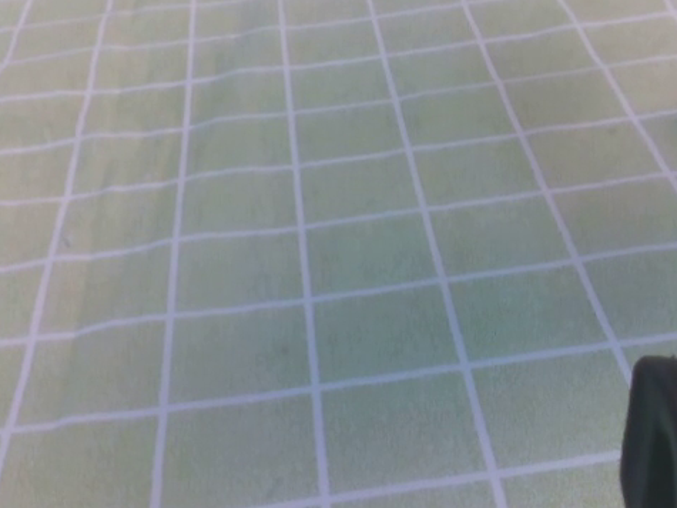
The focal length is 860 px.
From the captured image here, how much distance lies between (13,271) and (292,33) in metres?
0.194

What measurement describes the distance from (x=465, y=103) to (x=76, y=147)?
176mm

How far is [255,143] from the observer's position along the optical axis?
1.245 ft

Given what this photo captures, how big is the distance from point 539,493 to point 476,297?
0.251 feet

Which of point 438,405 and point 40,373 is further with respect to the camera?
point 40,373

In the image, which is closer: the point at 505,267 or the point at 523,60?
the point at 505,267

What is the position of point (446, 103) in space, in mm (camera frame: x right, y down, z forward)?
(49, -68, 384)

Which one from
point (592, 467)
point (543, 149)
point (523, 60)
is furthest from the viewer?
point (523, 60)

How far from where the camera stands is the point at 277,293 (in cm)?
30.8

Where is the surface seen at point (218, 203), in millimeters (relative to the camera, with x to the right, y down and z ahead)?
(-49, -21, 351)

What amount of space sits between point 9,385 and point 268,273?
94 millimetres

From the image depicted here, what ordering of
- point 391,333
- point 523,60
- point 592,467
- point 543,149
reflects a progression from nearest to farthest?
1. point 592,467
2. point 391,333
3. point 543,149
4. point 523,60

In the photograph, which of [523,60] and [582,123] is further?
[523,60]

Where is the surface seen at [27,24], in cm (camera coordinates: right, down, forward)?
(-17.4, -12.9, 49.2)

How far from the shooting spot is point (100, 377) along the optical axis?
290 mm

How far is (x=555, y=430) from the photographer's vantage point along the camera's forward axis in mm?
250

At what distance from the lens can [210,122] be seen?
39.7cm

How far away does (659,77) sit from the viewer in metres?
0.377

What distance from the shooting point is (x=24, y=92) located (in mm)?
436

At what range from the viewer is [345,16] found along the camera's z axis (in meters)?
0.456

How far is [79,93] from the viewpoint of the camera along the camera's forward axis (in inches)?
16.89
